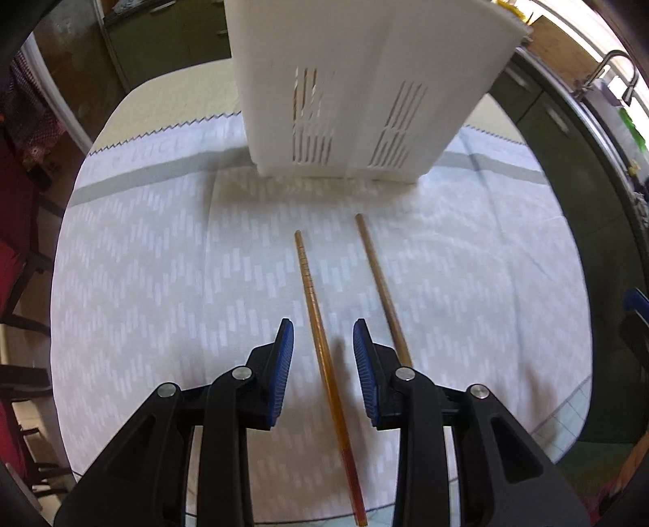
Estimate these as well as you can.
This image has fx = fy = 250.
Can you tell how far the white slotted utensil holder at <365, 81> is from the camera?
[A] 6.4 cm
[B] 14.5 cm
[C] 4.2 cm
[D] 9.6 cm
[D] 9.6 cm
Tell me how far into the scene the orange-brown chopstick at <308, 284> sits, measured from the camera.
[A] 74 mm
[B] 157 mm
[B] 157 mm
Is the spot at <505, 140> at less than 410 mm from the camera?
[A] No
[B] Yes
[B] Yes
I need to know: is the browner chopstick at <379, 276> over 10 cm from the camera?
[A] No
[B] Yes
[B] Yes
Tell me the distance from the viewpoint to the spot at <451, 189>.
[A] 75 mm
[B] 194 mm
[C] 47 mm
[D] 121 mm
[B] 194 mm
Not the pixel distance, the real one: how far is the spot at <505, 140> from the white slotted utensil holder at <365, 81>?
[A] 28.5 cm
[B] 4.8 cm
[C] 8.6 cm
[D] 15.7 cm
[A] 28.5 cm
